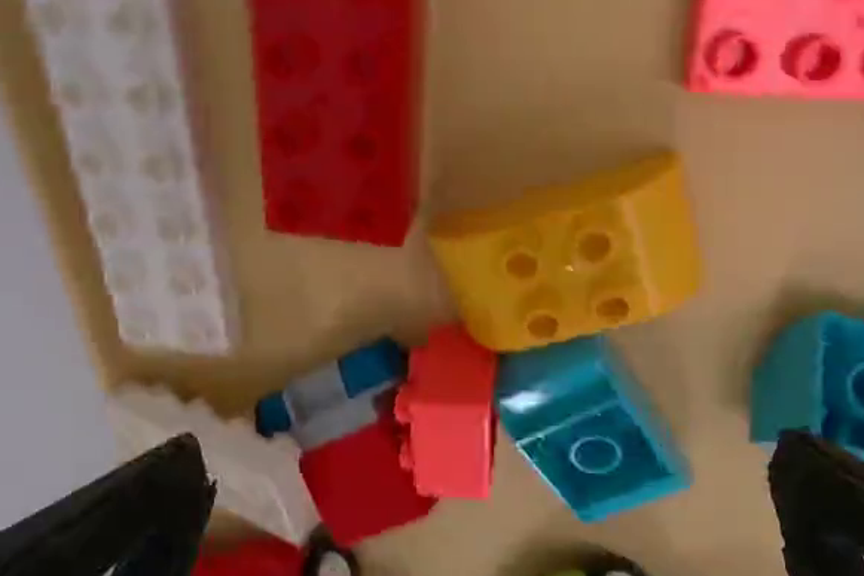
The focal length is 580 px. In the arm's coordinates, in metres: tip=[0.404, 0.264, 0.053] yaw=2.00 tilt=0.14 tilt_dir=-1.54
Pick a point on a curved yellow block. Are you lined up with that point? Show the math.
Curved yellow block: pixel (580, 255)
Where the gripper would land: (517, 314)
Offset right in the image ≈ 0.015 m
Offset up in the image ≈ 0.016 m
Image right, in the arm's axes = (cos(yaw), sin(yaw)) = (cos(2.00), sin(2.00)) = (-0.416, 0.909)
Image up, in the arm's axes = (-sin(yaw), cos(yaw)) = (-0.909, -0.416)
Move = offset right × image right + offset up × image up = 0.015 × (-0.416, 0.909) + 0.016 × (-0.909, -0.416) = (-0.021, 0.007) m
Target = tip + move = (0.404, 0.264) + (-0.021, 0.007) = (0.383, 0.271) m
Length of the move = √((-0.021)² + 0.007²) = 0.022 m
Lined up (within 0.02 m)? 0.022 ≥ 0.02, so no
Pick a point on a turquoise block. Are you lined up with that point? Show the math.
Turquoise block: pixel (573, 372)
Where the gripper would land: (517, 314)
Offset right in the image ≈ 0.014 m
Offset up in the image ≈ -0.017 m
Image right, in the arm's axes = (cos(yaw), sin(yaw)) = (cos(2.00), sin(2.00)) = (-0.416, 0.909)
Image up, in the arm's axes = (-sin(yaw), cos(yaw)) = (-0.909, -0.416)
Move = offset right × image right + offset up × image up = 0.014 × (-0.416, 0.909) + (-0.017) × (-0.909, -0.416) = (0.010, 0.020) m
Target = tip + move = (0.404, 0.264) + (0.010, 0.020) = (0.414, 0.284) m
Length of the move = √(0.010² + 0.020²) = 0.022 m
Lined up (within 0.02 m)? 0.022 ≥ 0.02, so no
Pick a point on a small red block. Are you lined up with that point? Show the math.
Small red block: pixel (449, 427)
Where the gripper would land: (517, 314)
Offset right in the image ≈ -0.015 m
Offset up in the image ≈ -0.027 m
Image right, in the arm's axes = (cos(yaw), sin(yaw)) = (cos(2.00), sin(2.00)) = (-0.416, 0.909)
Image up, in the arm's axes = (-sin(yaw), cos(yaw)) = (-0.909, -0.416)
Move = offset right × image right + offset up × image up = -0.015 × (-0.416, 0.909) + (-0.027) × (-0.909, -0.416) = (0.031, -0.002) m
Target = tip + move = (0.404, 0.264) + (0.031, -0.002) = (0.435, 0.262) m
Length of the move = √(0.031² + (-0.002)²) = 0.031 m
Lined up (within 0.02 m)? 0.031 ≥ 0.02, so no
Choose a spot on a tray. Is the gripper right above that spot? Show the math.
Tray: pixel (550, 11)
Where the gripper would land: (517, 314)
Offset right in the image ≈ 0.006 m
Offset up in the image ≈ 0.068 m
Image right, in the arm's axes = (cos(yaw), sin(yaw)) = (cos(2.00), sin(2.00)) = (-0.416, 0.909)
Image up, in the arm's axes = (-sin(yaw), cos(yaw)) = (-0.909, -0.416)
Move = offset right × image right + offset up × image up = 0.006 × (-0.416, 0.909) + 0.068 × (-0.909, -0.416) = (-0.064, -0.023) m
Target = tip + move = (0.404, 0.264) + (-0.064, -0.023) = (0.340, 0.241) m
Length of the move = √((-0.064)² + (-0.023)²) = 0.068 m
Lined up (within 0.02 m)? 0.068 ≥ 0.02, so no
